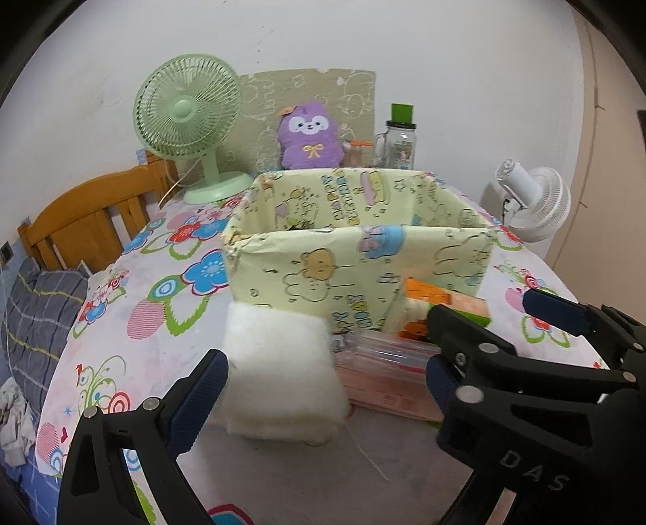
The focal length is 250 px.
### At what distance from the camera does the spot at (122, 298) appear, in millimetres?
252 mm

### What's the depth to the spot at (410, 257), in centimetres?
16.0 cm

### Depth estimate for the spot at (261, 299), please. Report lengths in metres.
0.171 m

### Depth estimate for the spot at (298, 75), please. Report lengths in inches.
18.6 in

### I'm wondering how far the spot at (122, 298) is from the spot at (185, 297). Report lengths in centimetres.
11.2 cm

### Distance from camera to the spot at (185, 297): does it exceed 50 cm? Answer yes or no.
no

